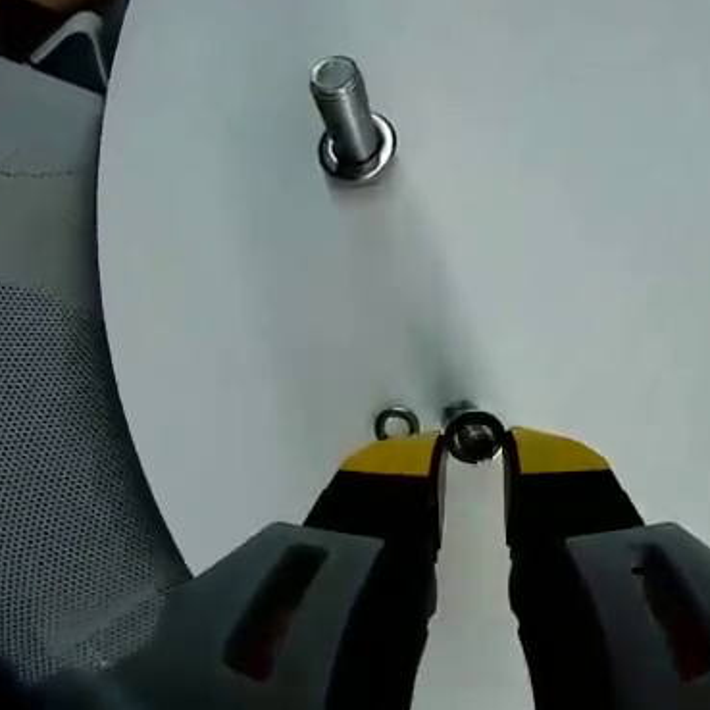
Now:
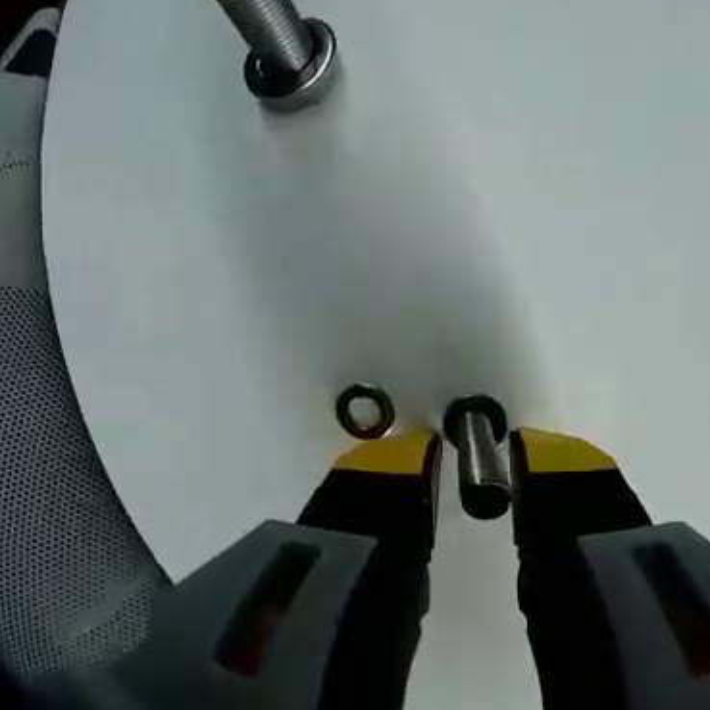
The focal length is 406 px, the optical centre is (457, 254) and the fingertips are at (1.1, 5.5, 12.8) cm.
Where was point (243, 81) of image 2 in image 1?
[315, 158]
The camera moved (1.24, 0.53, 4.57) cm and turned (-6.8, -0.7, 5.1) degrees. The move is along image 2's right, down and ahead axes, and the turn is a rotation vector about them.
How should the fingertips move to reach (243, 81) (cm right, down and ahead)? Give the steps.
Same point in image 1: (315, 158)
Lens distortion: too large to triangulate
Estimated depth ≈ 14.6 cm
Right of the camera ≈ -9.2 cm
Down from the camera ≈ -7.4 cm
From the fingertips = (right, down, depth) - fingertips = (-9.2, -7.4, 14.6) - (1.1, 5.5, 12.8) = (-10.3, -12.9, 1.8) cm
Between the fingers? no
